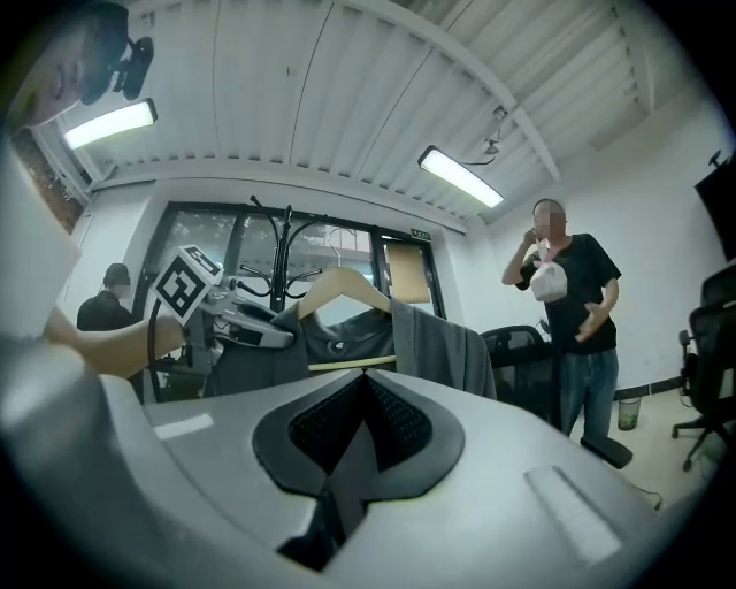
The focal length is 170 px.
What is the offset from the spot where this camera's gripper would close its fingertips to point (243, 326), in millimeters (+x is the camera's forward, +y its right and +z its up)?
(73, -142, 9)

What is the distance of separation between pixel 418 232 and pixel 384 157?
0.993 m

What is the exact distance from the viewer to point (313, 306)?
0.242 m

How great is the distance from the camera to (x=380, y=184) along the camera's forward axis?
1.874m

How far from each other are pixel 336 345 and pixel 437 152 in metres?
1.495

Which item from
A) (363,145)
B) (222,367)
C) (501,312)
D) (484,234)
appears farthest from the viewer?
(484,234)

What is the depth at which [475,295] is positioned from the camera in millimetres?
2194

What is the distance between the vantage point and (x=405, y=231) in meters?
2.395

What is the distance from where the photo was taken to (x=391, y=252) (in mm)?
2260

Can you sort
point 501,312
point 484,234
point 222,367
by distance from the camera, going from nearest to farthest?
1. point 222,367
2. point 501,312
3. point 484,234

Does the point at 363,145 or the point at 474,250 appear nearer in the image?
the point at 363,145

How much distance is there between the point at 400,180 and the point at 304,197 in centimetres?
112.1

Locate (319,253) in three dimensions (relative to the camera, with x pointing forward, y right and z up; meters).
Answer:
(1.856, -0.539, 0.401)

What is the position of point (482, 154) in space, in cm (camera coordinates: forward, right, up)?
(141.2, 126.4, 149.3)

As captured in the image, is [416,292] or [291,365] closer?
[291,365]

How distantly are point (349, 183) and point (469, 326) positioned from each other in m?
2.225

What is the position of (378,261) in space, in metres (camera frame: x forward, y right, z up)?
(2.071, 0.134, 0.341)

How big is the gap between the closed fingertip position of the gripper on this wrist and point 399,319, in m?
0.146

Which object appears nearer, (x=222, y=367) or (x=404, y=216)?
(x=222, y=367)

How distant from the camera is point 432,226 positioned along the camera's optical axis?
2.321 m

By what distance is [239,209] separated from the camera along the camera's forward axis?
1.566m

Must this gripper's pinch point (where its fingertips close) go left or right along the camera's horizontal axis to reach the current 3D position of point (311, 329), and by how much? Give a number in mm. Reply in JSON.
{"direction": "left", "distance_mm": 74}

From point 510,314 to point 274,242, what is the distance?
304.9cm

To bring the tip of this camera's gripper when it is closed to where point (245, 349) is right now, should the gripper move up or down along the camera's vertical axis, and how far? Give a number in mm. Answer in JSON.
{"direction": "down", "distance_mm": 28}

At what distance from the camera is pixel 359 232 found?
2168 mm

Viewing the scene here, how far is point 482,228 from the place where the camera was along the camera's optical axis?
7.626ft

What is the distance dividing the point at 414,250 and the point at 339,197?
1.295m
